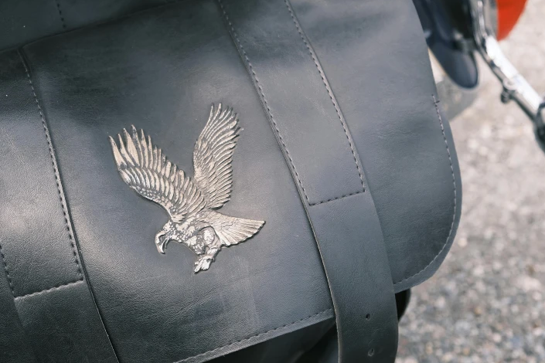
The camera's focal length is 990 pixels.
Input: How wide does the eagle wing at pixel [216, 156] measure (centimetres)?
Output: 3.3 centimetres.
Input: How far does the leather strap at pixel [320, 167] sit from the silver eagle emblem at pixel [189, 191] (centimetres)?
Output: 11.2 centimetres.
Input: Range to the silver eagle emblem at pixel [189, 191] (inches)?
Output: 32.6 inches.
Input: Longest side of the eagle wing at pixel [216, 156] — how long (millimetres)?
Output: 88 millimetres.
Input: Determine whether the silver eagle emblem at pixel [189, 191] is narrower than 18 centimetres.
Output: Yes.
